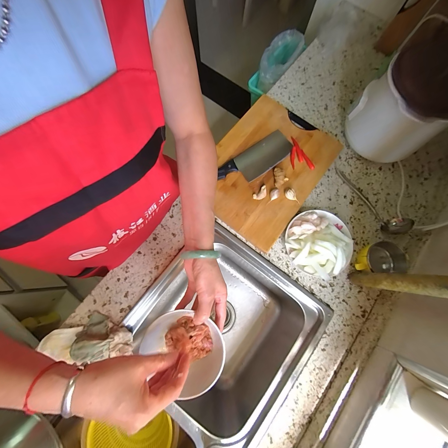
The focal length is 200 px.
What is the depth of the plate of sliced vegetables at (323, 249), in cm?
52.2
